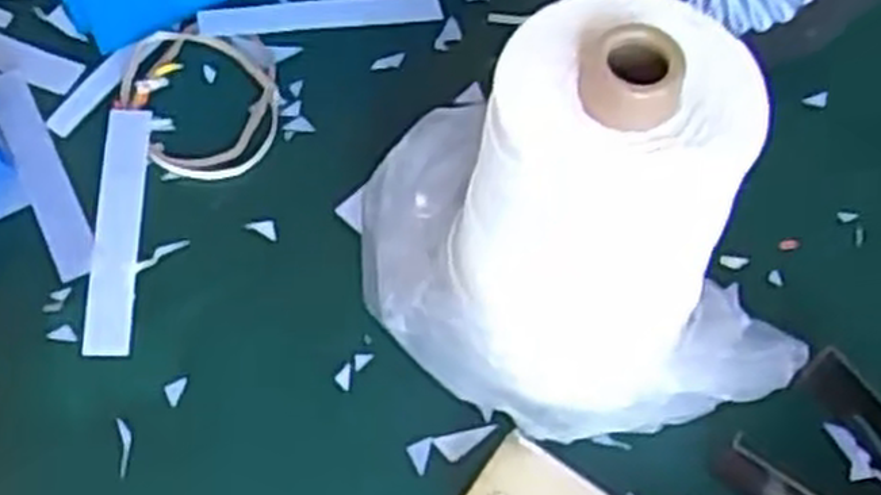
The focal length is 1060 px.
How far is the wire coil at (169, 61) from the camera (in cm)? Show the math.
Opposite edges: (115, 107), (281, 107)
Physical size ≈ 8.2 cm
Apparent size = 281 - 115 = 166 px
Depth = focal length · physical size / apparent size = 1060 · 8.2 / 166 = 52.4 cm
